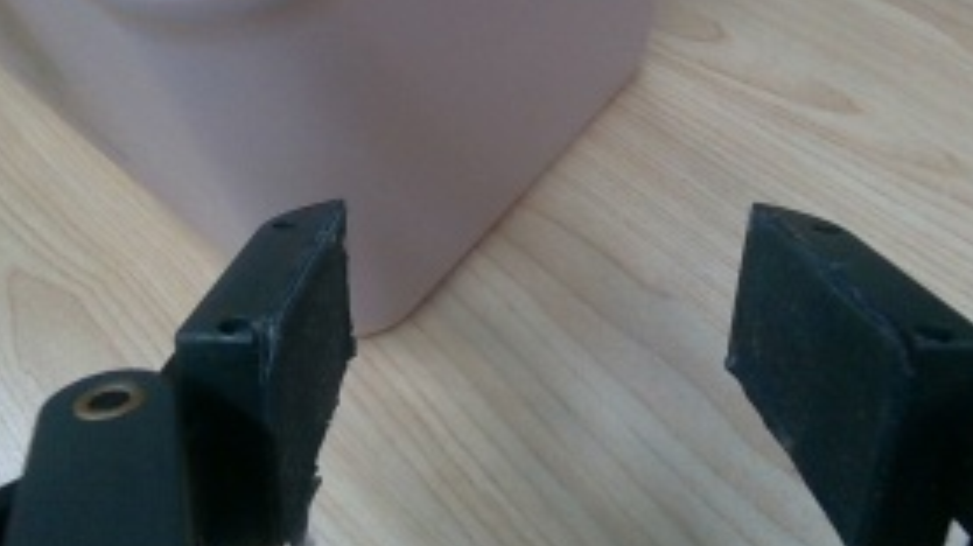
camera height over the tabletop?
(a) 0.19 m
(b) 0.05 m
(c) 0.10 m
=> a
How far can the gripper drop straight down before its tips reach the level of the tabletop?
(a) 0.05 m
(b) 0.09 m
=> b
